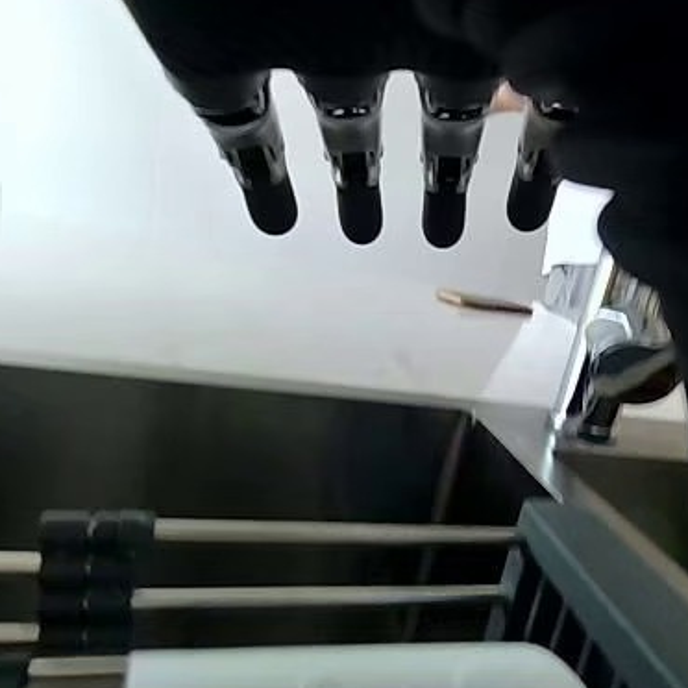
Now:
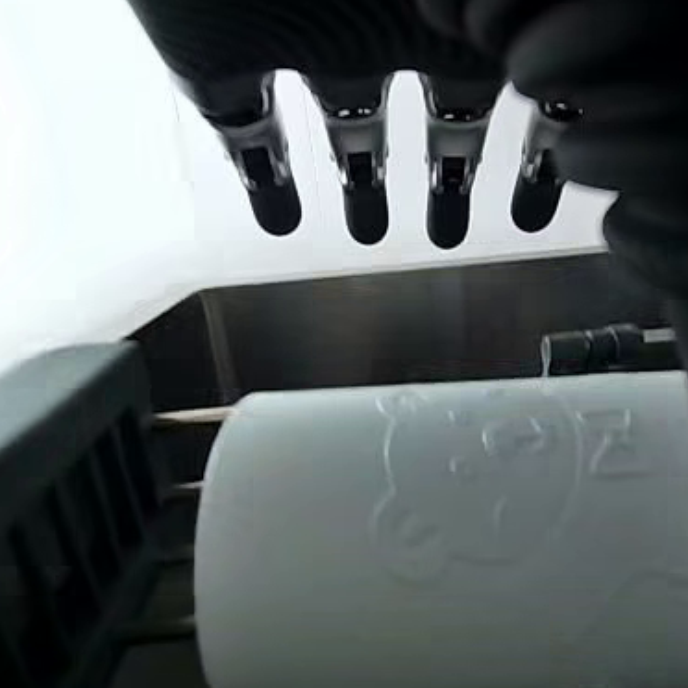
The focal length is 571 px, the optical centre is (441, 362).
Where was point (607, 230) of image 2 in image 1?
on the gripper
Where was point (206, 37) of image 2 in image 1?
on the gripper
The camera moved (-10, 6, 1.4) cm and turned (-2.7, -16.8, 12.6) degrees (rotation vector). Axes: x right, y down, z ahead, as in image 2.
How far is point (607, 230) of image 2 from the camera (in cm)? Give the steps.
Match in image 1: it moves with the camera, so can't triangulate
Estimated depth ≈ 6.3 cm
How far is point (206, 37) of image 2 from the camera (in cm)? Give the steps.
Match in image 1: it moves with the camera, so can't triangulate
Estimated depth ≈ 7.6 cm
